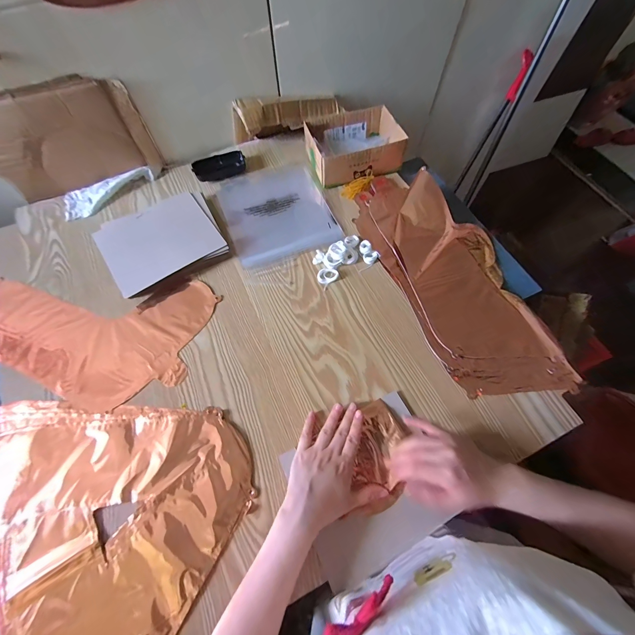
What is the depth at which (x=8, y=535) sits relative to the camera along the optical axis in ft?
1.174

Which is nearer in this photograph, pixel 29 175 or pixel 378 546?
pixel 378 546

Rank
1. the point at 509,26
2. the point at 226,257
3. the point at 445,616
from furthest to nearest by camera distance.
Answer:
the point at 509,26 → the point at 226,257 → the point at 445,616

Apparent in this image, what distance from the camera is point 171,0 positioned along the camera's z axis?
1.579 feet

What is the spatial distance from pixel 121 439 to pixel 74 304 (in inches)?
10.64

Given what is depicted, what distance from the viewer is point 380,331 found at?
47.5 cm

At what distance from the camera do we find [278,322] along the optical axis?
1.587ft

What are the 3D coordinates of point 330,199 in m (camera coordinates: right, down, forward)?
(0.028, -0.250, 0.604)

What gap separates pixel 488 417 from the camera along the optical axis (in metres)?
0.419

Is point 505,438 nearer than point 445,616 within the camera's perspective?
No

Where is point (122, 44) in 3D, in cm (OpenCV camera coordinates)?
(-33.3, -46.7, 48.9)

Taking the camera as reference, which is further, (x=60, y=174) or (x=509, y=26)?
(x=509, y=26)

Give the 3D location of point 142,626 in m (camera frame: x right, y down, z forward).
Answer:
(-0.196, 0.346, 0.319)

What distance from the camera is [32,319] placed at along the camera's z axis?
1.630 ft

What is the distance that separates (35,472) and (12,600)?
5.32 inches

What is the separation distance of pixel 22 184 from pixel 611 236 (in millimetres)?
2459

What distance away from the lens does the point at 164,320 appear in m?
0.489

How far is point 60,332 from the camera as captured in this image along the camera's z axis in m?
0.493

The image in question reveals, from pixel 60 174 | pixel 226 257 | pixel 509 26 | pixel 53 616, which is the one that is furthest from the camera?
pixel 509 26

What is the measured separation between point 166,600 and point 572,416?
23.00 inches

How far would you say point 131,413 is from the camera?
42.2cm

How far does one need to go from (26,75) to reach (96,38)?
125mm

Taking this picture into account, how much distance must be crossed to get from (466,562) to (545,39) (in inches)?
46.50
